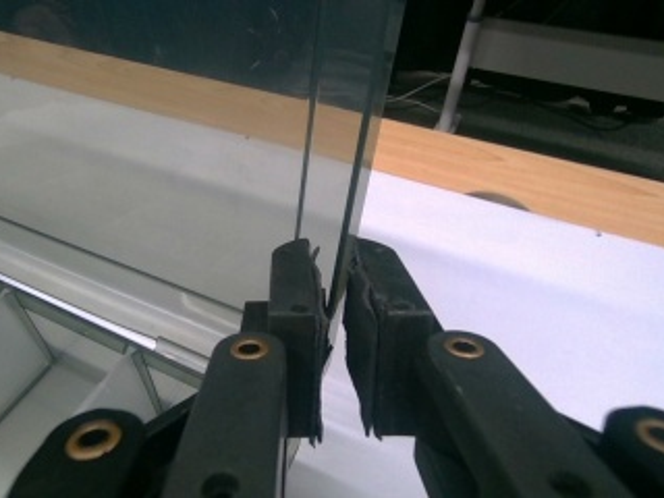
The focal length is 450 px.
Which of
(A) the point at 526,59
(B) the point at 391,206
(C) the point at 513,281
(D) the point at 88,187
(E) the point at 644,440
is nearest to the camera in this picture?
(E) the point at 644,440

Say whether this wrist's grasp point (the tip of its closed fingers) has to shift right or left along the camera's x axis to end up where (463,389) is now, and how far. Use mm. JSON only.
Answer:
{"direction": "right", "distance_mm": 18}

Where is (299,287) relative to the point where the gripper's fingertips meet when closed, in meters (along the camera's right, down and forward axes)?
(-0.004, 0.000, -0.034)

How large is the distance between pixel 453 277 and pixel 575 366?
0.189 ft

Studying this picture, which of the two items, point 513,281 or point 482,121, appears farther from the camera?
point 482,121

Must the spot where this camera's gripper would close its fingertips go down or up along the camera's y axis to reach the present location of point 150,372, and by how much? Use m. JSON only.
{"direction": "down", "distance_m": 0.029}

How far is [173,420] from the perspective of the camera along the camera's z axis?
6.0 centimetres

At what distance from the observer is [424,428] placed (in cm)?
7.3

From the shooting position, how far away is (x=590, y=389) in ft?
0.57

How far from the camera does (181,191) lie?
4.61 inches

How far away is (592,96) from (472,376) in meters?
2.07

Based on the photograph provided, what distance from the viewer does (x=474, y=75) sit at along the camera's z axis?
6.025 feet

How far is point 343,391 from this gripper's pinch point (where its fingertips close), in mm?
68

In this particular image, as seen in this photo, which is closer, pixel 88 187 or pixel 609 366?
pixel 88 187

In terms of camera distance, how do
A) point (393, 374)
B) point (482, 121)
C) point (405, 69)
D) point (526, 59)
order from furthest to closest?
1. point (405, 69)
2. point (482, 121)
3. point (526, 59)
4. point (393, 374)

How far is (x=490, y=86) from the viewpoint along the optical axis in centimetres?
182.8

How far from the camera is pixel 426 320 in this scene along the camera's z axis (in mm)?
73

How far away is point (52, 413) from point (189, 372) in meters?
0.07

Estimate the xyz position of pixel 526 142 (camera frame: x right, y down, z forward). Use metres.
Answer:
(0.651, -0.362, 1.585)

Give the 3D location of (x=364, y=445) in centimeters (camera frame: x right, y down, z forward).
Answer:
(1.0, 6.5, 15.0)

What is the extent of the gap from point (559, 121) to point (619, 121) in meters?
0.23

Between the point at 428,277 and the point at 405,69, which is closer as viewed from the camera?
the point at 428,277

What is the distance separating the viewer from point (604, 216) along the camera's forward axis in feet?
0.92

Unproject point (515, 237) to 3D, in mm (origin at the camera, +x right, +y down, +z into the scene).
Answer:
(90, -6, 231)

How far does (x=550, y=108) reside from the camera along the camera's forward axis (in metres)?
1.77

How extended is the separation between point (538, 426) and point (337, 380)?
4.68 inches

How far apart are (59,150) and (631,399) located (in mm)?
217
